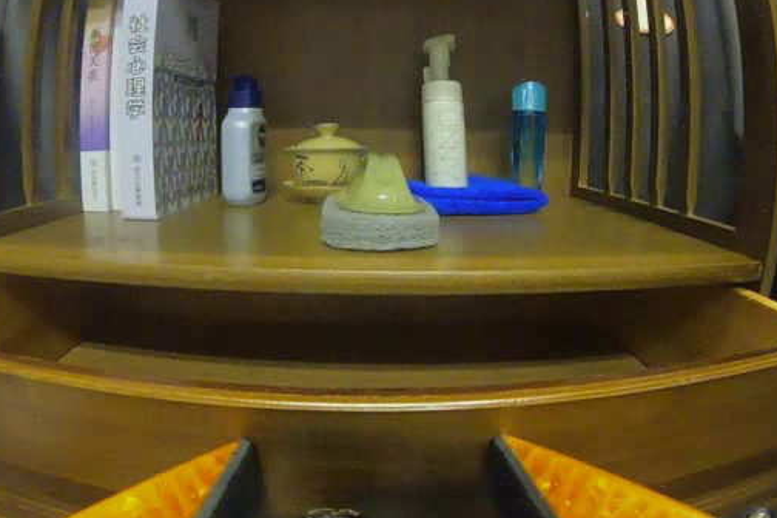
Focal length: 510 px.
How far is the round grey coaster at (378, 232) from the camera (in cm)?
32.4
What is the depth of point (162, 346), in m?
0.404
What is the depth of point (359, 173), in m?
0.342
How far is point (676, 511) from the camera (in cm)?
8.0
